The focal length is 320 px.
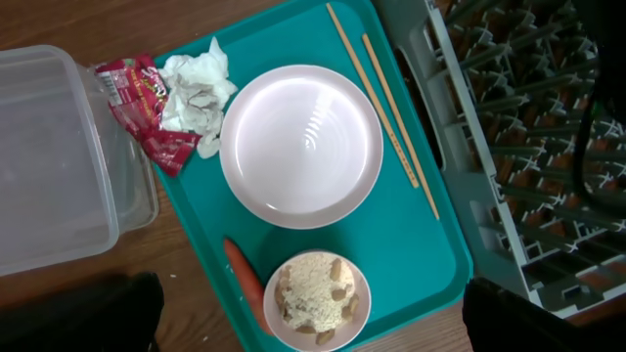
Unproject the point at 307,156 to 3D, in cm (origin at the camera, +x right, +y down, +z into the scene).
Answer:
(-0.7, -2.4, 38.0)

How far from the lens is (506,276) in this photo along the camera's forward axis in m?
0.335

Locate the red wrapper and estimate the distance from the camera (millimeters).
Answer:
(142, 109), 344 millimeters

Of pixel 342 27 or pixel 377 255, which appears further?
pixel 377 255

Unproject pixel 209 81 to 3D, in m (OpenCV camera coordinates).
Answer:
(-0.115, -0.105, 0.351)

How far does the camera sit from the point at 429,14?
0.277 m

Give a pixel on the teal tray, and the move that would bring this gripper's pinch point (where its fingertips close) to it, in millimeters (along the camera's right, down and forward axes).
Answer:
(430, 245), offset (149, 54, 306)

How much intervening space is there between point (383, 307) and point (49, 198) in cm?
43.0

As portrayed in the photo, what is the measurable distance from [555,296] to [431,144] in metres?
0.206

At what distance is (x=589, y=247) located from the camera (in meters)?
0.375

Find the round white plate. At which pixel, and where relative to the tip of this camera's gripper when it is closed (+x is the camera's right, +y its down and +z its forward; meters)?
[300,146], offset (-0.014, -0.070, 0.283)

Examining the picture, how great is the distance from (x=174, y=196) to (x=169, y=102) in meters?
0.108

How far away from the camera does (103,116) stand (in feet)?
0.954

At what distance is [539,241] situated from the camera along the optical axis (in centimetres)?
35.6

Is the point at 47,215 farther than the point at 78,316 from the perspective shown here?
Yes

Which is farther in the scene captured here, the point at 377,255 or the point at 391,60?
the point at 377,255

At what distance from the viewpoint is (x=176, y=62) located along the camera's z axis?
343mm

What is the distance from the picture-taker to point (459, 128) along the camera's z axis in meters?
0.323

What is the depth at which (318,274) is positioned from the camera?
1.261 ft
